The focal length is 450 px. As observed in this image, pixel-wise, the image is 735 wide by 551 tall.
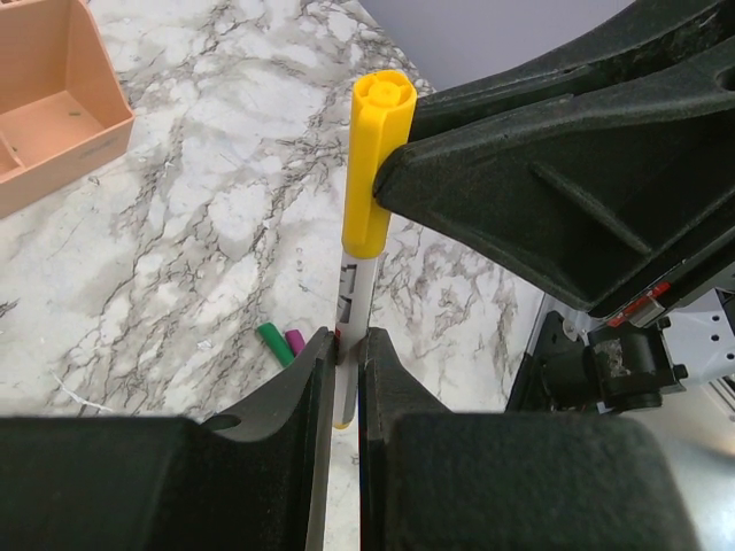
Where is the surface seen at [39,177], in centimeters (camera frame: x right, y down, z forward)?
(-20.9, -6.5, 28.0)

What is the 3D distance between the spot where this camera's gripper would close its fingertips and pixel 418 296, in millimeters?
324

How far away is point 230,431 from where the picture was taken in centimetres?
6.8

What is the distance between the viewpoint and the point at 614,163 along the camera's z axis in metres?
0.11

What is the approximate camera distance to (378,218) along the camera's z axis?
0.10m

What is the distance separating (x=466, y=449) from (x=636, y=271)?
0.377ft

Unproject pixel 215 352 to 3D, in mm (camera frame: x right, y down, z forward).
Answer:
(-115, 53, 331)

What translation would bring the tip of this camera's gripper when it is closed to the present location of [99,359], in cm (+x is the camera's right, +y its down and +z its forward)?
(-16.8, 3.2, 13.8)

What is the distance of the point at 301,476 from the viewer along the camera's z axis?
63mm

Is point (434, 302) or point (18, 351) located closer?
point (18, 351)

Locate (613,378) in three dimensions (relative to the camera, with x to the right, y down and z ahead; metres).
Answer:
(0.231, 0.092, 0.427)

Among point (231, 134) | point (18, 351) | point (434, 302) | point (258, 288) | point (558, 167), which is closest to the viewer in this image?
point (558, 167)

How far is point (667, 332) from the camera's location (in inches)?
16.17

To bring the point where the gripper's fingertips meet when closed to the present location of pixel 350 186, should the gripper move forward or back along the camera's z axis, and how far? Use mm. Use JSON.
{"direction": "back", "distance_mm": 52}

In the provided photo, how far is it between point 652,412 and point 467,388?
37.0 centimetres

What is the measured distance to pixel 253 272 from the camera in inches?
14.62

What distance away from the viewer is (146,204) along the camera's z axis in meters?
0.34

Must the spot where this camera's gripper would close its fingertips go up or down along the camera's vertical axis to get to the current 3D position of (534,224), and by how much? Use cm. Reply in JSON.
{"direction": "up", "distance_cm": 3.3}

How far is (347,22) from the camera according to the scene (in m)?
0.58

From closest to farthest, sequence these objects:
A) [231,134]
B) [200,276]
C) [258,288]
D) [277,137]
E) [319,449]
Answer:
[319,449] < [200,276] < [258,288] < [231,134] < [277,137]

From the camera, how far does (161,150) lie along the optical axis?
36.4 centimetres

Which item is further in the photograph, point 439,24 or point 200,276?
point 439,24

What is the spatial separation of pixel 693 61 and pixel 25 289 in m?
0.34

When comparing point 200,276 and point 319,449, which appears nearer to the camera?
point 319,449

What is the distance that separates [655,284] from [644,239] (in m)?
0.01

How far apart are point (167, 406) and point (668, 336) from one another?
16.75 inches

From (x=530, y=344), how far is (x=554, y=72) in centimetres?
48.4
